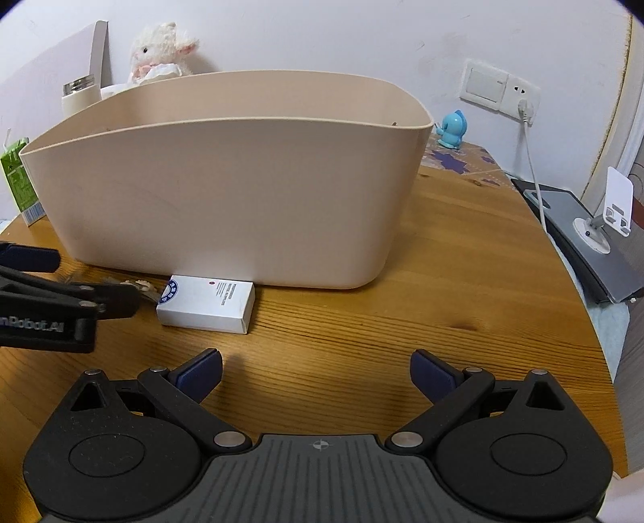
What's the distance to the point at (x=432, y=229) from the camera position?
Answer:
27.0 cm
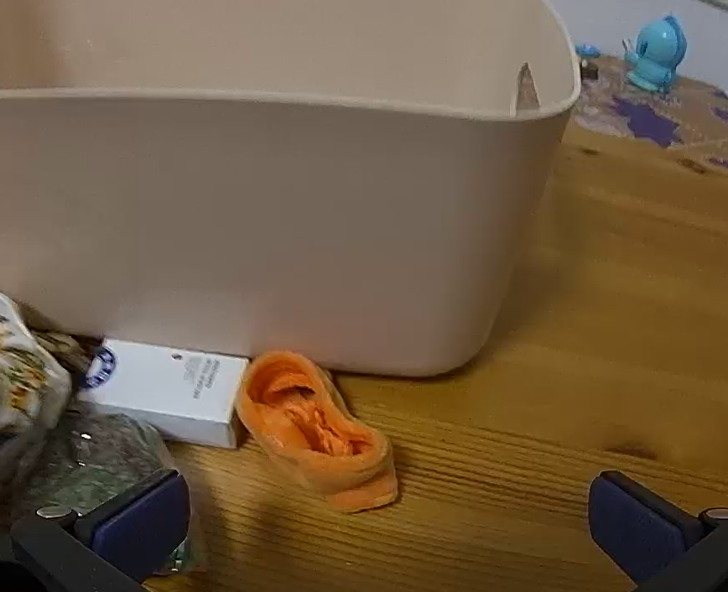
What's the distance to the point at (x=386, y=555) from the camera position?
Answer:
18.6 cm
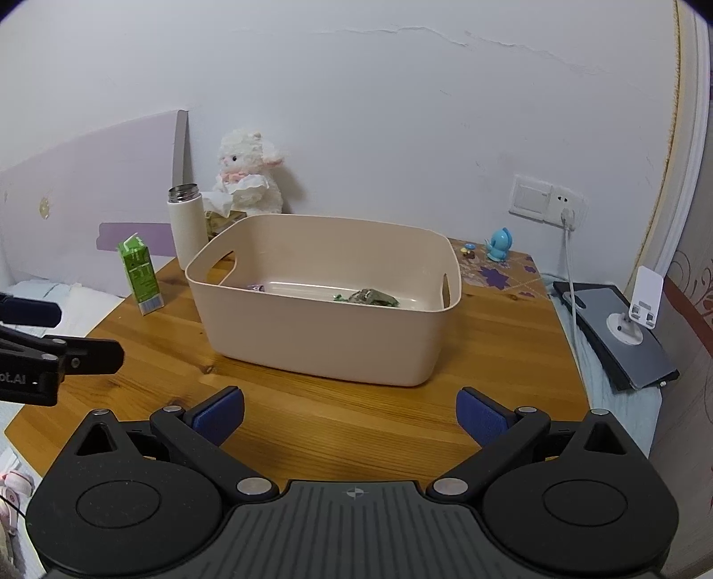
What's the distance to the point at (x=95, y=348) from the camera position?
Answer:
12.8 cm
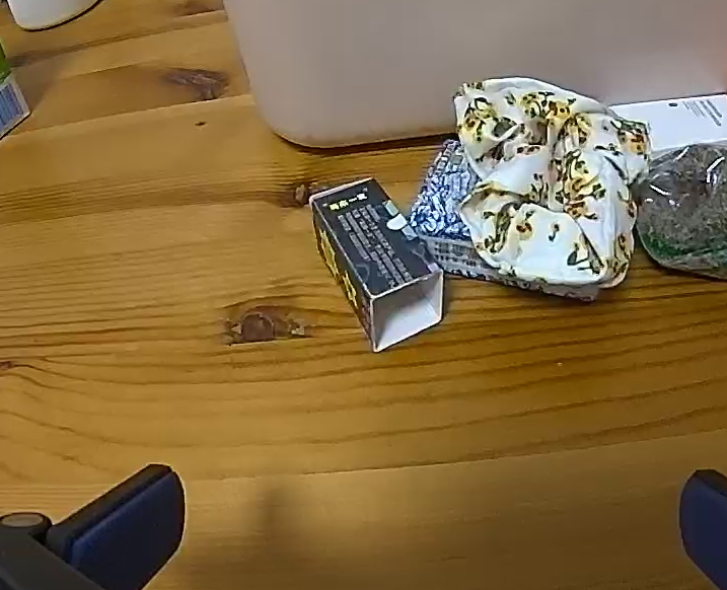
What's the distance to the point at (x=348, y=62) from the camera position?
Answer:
25.7 cm
